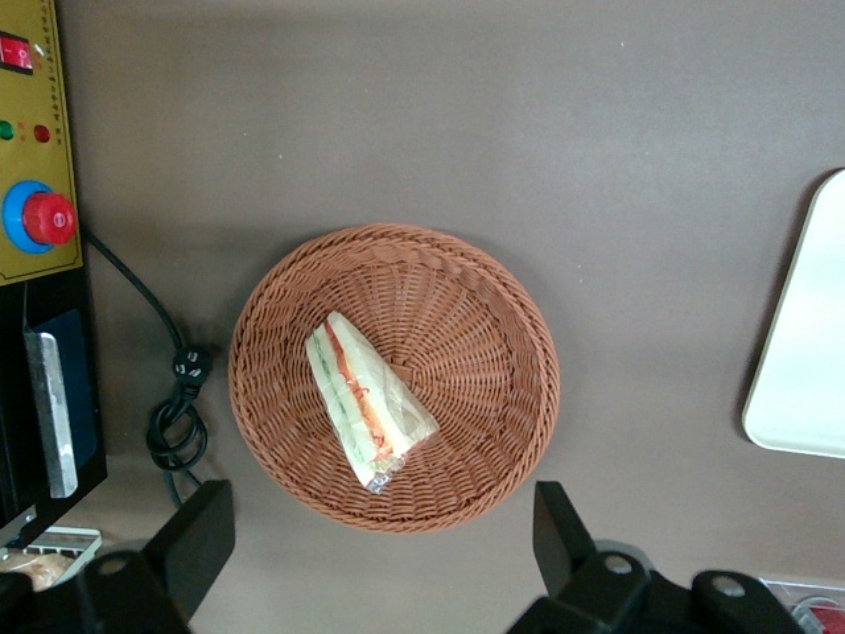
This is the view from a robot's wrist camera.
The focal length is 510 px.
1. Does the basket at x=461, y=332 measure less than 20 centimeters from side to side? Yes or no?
no
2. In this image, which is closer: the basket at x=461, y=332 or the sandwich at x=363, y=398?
sandwich
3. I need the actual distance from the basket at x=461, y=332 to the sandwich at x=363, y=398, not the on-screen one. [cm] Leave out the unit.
11.8
